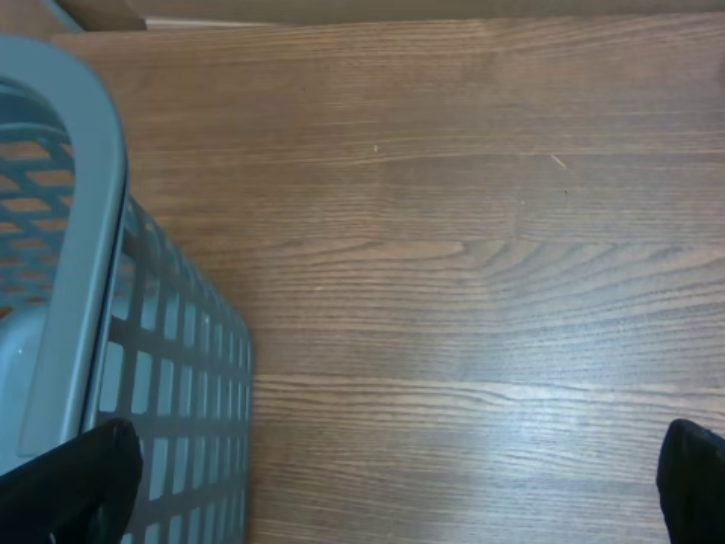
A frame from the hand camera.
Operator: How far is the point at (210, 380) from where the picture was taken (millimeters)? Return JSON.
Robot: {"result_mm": 314}
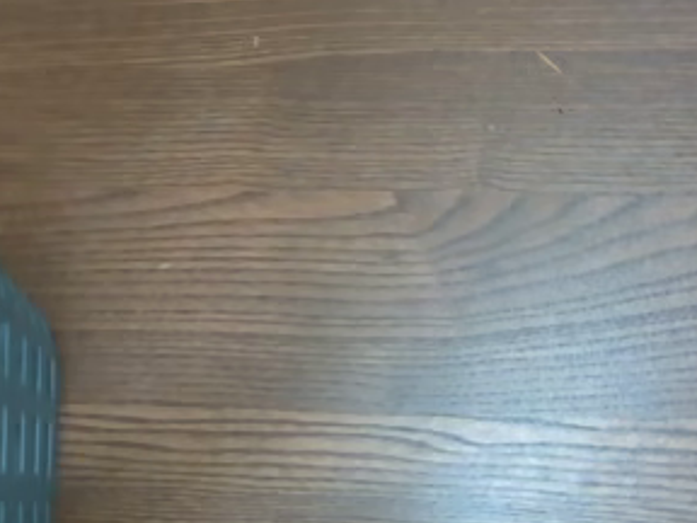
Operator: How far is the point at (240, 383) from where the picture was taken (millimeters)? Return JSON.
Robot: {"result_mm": 416}
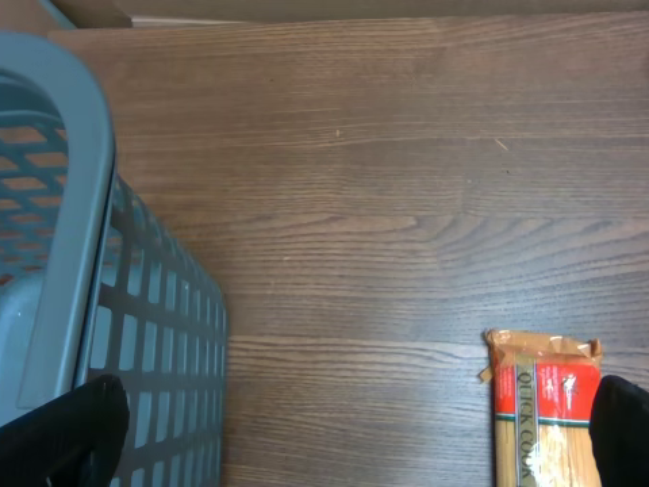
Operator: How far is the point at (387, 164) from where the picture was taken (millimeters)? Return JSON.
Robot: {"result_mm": 460}
